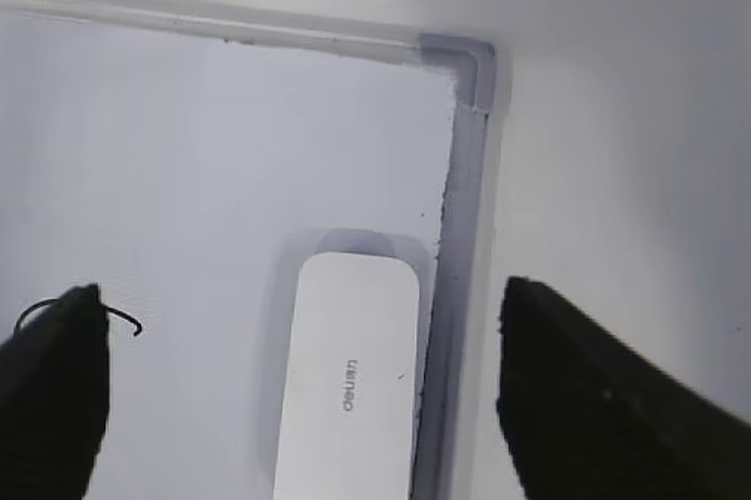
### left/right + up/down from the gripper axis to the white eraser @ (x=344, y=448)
right: 0.9 inches / down: 7.3 inches

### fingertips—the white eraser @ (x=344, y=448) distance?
9.7 inches

